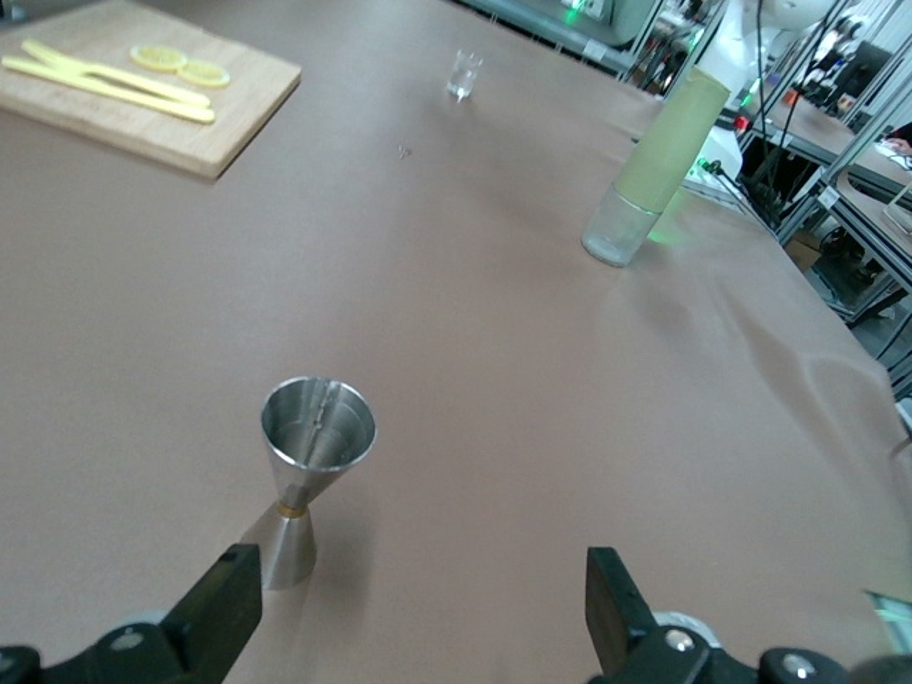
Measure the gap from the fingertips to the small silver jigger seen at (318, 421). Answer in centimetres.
Approx. 9.9 centimeters.
